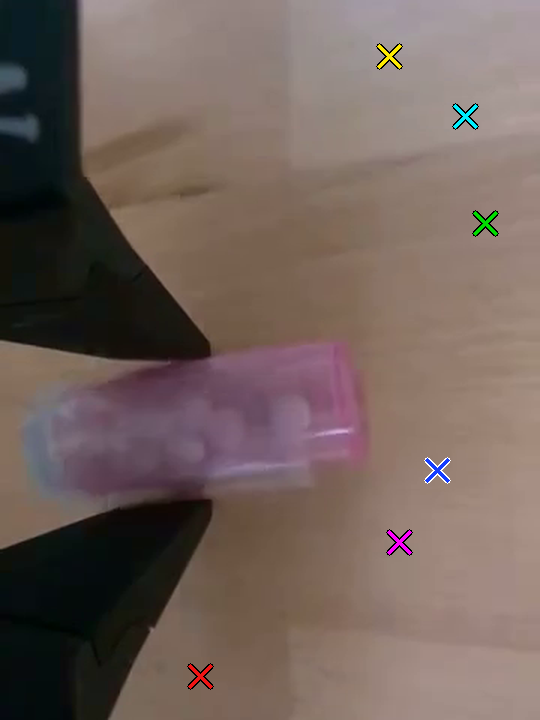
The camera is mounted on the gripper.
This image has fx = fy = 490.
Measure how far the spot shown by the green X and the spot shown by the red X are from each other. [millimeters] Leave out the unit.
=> 109
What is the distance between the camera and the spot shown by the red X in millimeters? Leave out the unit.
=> 100
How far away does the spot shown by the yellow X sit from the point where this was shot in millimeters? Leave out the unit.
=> 101
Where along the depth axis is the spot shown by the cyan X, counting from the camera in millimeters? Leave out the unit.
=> 95
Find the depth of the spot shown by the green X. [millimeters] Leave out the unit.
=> 92
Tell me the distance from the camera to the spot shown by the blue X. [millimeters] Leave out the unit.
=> 89
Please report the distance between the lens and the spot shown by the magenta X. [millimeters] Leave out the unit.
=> 90
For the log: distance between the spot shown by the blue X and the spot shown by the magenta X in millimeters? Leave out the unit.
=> 16
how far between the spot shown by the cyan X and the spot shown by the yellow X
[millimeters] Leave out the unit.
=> 21
